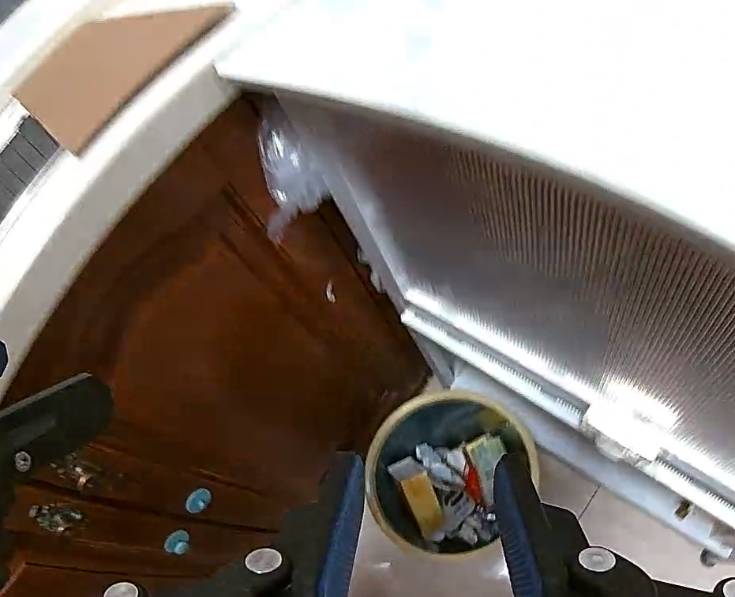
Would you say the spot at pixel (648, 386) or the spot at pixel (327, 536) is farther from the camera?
spot at pixel (648, 386)
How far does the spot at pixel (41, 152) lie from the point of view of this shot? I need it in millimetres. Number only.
344
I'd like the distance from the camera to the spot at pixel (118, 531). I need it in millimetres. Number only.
428
